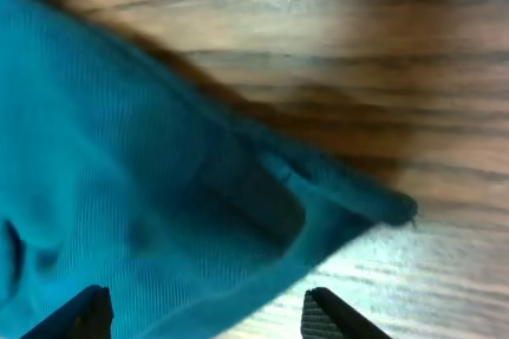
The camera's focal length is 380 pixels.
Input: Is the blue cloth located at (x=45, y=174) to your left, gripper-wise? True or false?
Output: true
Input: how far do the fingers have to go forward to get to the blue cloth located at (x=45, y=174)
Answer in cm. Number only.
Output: 2.7
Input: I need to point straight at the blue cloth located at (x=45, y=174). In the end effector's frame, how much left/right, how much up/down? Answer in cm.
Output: 4.6 left and 2.4 up
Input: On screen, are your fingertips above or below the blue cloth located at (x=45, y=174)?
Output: below
